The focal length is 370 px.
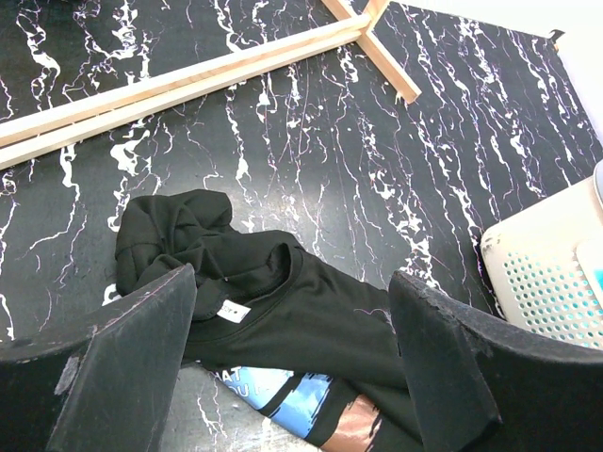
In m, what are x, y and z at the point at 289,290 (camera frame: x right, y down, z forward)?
(-0.005, 0.056, 0.334)

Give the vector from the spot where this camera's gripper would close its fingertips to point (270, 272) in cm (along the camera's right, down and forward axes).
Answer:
(-2.0, 2.1, 18.2)

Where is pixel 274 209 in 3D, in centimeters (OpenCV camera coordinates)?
(-2.3, -2.1, 42.1)

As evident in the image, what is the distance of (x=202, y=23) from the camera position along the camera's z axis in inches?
19.20

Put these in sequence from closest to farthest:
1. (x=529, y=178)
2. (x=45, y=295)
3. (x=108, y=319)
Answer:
(x=108, y=319) → (x=45, y=295) → (x=529, y=178)

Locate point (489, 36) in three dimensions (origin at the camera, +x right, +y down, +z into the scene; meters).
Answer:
(0.383, -0.378, 0.716)

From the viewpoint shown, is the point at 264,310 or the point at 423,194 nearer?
the point at 264,310

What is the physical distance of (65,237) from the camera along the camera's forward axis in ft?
1.111

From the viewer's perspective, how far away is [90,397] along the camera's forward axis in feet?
0.244

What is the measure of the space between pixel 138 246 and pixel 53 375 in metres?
0.264

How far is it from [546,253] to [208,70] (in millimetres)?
427

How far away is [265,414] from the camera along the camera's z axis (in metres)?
0.321

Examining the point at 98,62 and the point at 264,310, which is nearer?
the point at 264,310

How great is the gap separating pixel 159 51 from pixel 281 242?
29.3 centimetres

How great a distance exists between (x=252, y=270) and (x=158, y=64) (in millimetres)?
288

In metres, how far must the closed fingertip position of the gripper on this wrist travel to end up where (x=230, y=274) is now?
0.199

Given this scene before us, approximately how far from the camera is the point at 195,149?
1.364 ft

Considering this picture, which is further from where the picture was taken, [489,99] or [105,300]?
[489,99]

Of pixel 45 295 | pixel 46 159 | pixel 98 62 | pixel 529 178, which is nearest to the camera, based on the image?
pixel 45 295

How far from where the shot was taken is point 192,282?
0.483 ft

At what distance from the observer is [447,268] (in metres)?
0.472

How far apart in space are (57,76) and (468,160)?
1.810ft

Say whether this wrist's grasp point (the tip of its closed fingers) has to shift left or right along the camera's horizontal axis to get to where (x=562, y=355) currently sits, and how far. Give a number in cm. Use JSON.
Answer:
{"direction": "right", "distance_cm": 4.8}

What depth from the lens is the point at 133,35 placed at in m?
0.444

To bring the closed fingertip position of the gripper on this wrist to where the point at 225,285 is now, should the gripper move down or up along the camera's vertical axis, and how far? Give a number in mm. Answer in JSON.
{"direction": "down", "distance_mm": 33}

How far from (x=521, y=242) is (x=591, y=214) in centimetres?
8.5

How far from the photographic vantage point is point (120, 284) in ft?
1.037
